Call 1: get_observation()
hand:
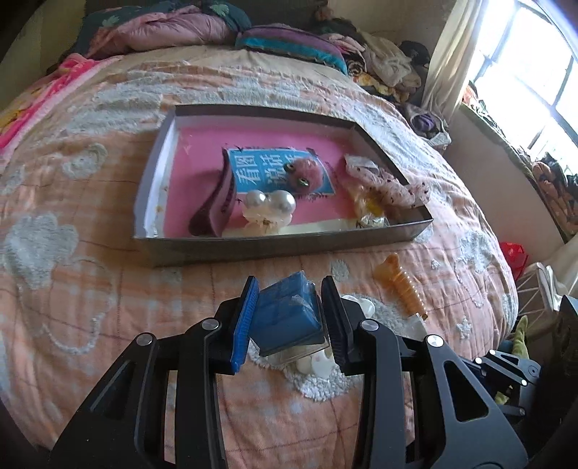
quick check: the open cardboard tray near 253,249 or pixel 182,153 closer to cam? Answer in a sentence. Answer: The open cardboard tray near 253,249 and pixel 182,153 differ in depth, and the closer of them is the open cardboard tray near 253,249.
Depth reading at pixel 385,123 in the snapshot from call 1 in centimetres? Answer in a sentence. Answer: Looking through the camera, pixel 385,123 in the snapshot from call 1 is about 53 centimetres away.
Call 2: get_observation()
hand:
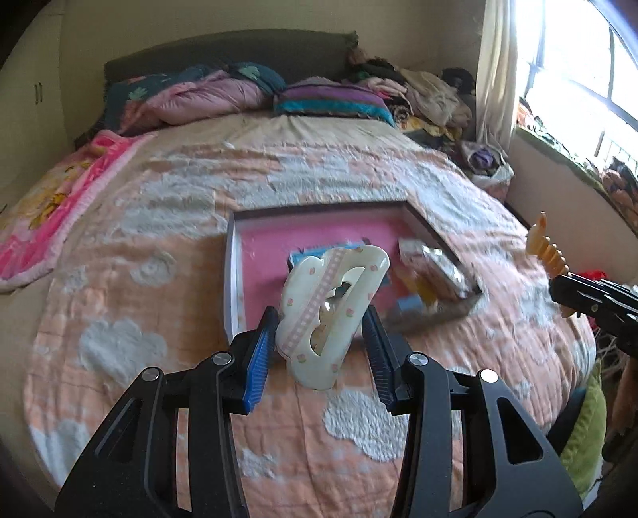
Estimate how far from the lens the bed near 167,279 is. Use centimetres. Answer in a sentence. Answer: The camera sees the bed near 167,279 at a depth of 28 centimetres.
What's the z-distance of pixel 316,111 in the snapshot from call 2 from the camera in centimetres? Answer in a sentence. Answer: The estimated depth of pixel 316,111 in the snapshot from call 2 from the camera is 104 centimetres.
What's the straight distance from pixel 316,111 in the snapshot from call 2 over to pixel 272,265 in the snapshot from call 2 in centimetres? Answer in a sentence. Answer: Pixel 272,265 in the snapshot from call 2 lies at a distance from pixel 316,111 in the snapshot from call 2 of about 100 centimetres.
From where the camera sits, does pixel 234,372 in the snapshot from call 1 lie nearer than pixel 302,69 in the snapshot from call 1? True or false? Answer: true
